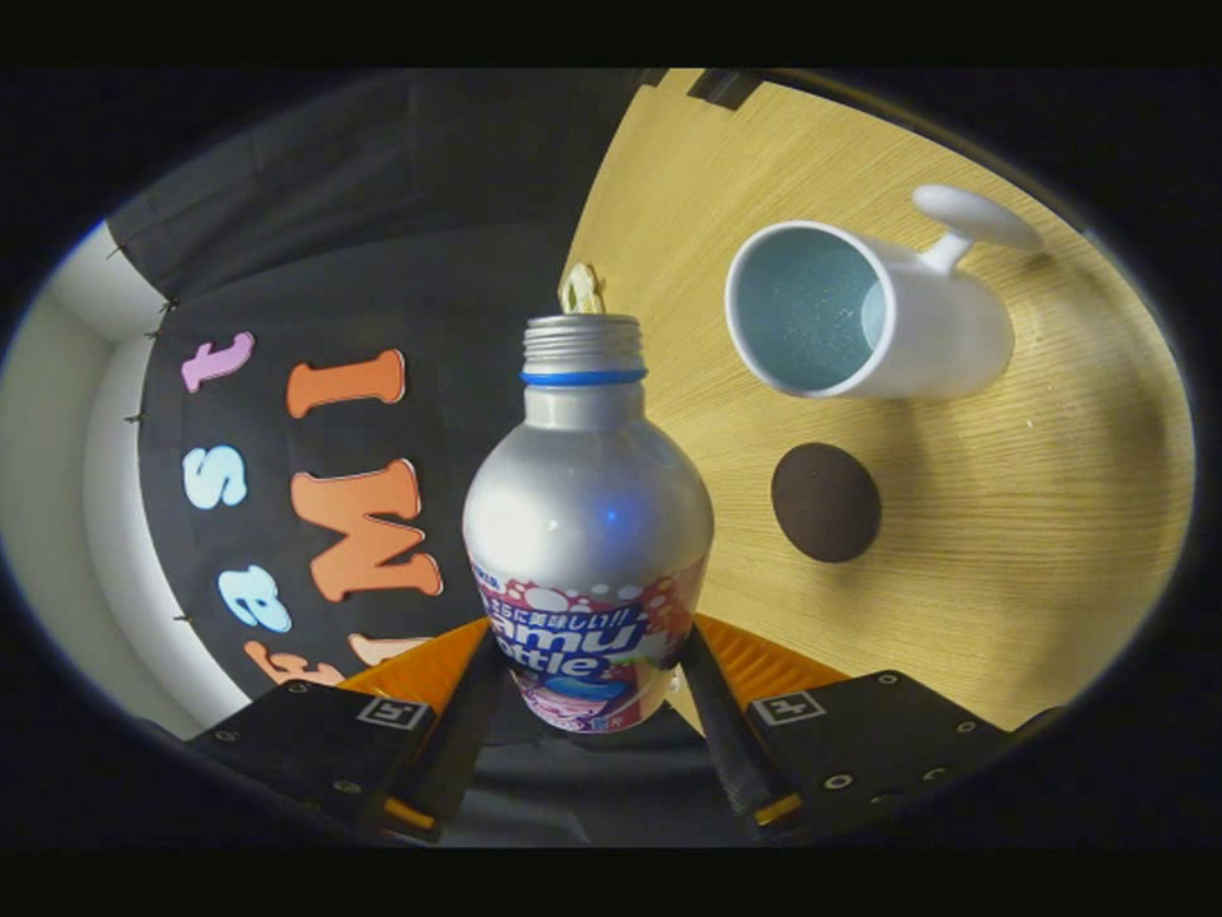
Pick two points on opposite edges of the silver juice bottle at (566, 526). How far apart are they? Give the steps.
Actual size ≈ 6.0 cm
Endpoints: (470, 556), (703, 486)
Apparent size = sqrt((703 - 470)^2 + (556 - 486)^2) = 243 px
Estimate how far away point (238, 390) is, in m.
0.561
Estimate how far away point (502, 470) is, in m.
0.095
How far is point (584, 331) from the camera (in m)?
0.084
